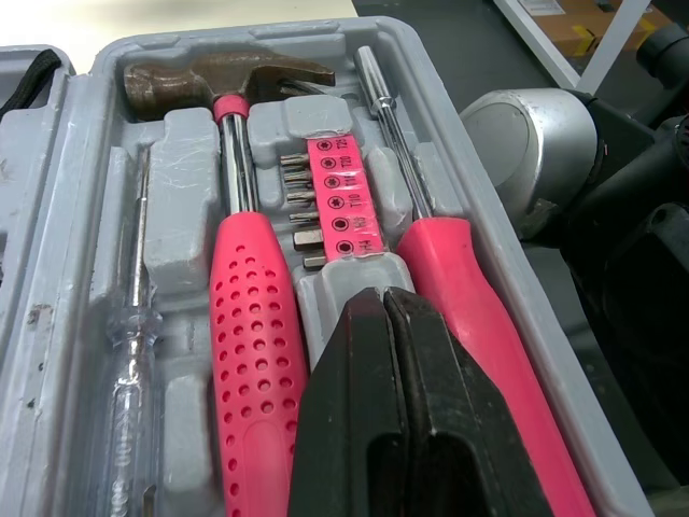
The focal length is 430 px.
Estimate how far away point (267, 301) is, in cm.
10.3
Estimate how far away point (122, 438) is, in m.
0.092
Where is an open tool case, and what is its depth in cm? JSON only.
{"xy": [43, 280], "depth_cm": 10.1}
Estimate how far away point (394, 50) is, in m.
0.161
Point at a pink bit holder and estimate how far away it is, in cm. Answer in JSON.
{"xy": [342, 211], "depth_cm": 11.9}
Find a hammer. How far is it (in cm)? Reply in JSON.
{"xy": [249, 323], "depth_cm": 9.9}
